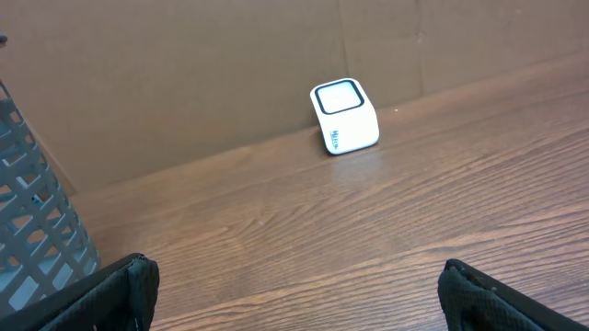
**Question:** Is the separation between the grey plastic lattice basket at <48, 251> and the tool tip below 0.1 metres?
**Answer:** no

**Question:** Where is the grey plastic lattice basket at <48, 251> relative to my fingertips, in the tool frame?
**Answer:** 0.230 metres to the left, 0.120 metres down, 0.141 metres forward

